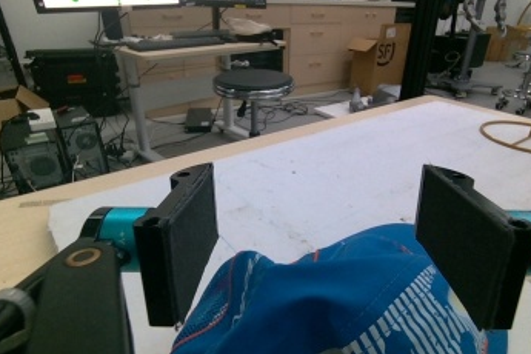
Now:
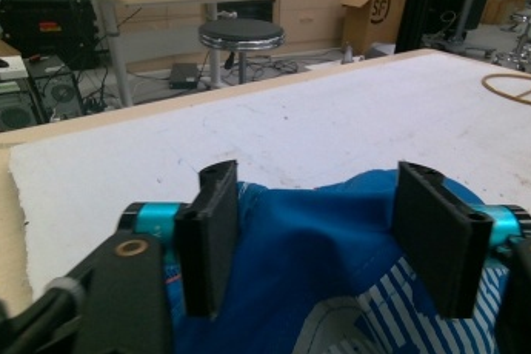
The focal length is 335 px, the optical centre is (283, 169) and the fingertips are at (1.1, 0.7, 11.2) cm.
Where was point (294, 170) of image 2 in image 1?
[301, 224]
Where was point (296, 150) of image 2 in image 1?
[303, 204]
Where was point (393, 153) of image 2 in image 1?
[393, 205]
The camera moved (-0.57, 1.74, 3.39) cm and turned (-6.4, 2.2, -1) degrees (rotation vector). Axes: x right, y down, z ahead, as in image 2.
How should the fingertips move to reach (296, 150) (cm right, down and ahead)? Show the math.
Same point in image 1: (303, 204)
Lens distortion: small
With the camera's turn undone = (303, 204) rotated by (6.4, -2.2, 1) degrees = (290, 167)
Shift in y = 167 - 150 = 17 px
Pixels from centre = 167 - 169 = -2 px
Depth = (focal length × move down - pixels from centre × move ahead) / shift = (335 × 1.74 - (-2) × 3.39) / 17 = (582.9 - (-6.78)) / 17 = 589.68 / 17 = 34.7 cm
Right of the camera = (x - centre x) × depth / focal length = (296 - 283) × 34.7 / 335 = 1.3 cm
Down from the camera = (y - centre y) × depth / focal length = (150 - 169) × 34.7 / 335 = -2.0 cm
Offset = (right, down, depth) - fingertips = (1.3, -2.0, 34.7) - (1.1, 0.7, 11.2) = (0.2, -2.7, 23.5) cm
Would closing now pinch that exact spot? no
